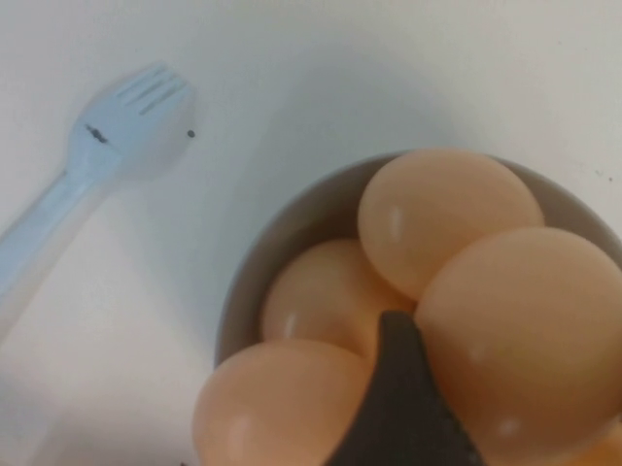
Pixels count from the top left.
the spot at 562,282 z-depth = 4.3 in
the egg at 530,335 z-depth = 4.2 in
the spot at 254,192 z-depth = 8.9 in
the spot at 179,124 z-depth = 9.1 in
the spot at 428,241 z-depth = 5.7 in
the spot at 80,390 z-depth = 8.6 in
